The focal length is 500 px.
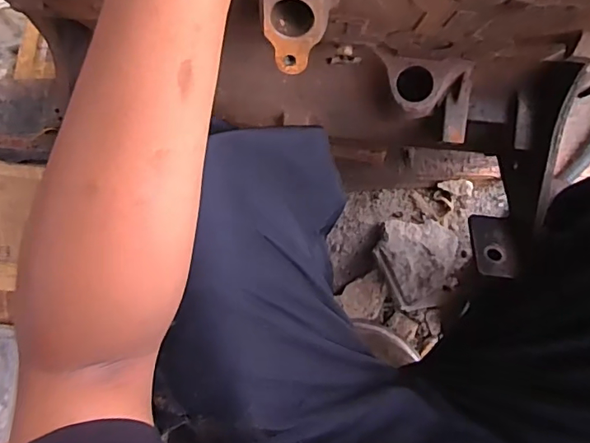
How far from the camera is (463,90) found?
477mm

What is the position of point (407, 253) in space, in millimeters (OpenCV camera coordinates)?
(158, 44, 712)

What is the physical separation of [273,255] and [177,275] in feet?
0.32

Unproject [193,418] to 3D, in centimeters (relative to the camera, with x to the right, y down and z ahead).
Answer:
(-7.3, 14.1, 36.1)

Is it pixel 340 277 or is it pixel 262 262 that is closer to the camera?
pixel 262 262

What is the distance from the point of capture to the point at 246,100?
1.717ft

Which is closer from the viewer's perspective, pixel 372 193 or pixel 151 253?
pixel 151 253

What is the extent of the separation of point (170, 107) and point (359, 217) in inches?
21.42

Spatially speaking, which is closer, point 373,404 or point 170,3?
point 170,3

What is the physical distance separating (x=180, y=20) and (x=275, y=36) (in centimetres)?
13.1

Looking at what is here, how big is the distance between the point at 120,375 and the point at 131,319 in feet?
0.12

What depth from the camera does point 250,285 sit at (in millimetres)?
346

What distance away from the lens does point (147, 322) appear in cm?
26.5

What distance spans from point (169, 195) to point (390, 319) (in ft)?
1.90

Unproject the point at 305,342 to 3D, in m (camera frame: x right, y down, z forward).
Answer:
(0.008, 0.094, 0.394)

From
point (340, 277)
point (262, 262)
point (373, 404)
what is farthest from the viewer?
point (340, 277)

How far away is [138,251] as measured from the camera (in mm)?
242

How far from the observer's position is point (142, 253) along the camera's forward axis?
9.57 inches

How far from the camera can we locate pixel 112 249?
237 millimetres

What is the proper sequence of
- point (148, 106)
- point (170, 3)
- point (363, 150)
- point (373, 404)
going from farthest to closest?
point (363, 150), point (373, 404), point (148, 106), point (170, 3)

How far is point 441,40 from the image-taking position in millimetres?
383

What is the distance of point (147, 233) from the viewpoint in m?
0.24

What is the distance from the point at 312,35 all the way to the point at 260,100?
0.683 feet
